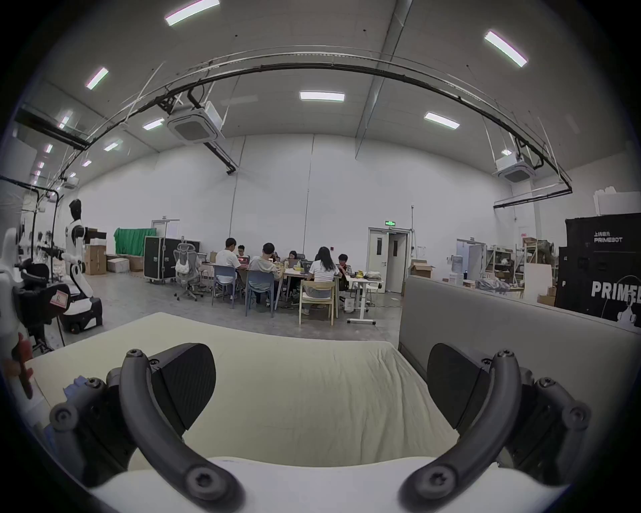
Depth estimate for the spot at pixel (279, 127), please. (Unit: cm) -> 560.8 cm
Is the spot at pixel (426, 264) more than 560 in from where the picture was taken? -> No
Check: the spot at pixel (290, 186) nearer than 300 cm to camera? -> No
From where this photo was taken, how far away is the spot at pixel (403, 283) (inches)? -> 240.9 in
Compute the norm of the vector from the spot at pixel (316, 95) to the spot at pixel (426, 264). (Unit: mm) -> 6249 mm
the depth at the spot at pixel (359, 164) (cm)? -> 603.6 cm
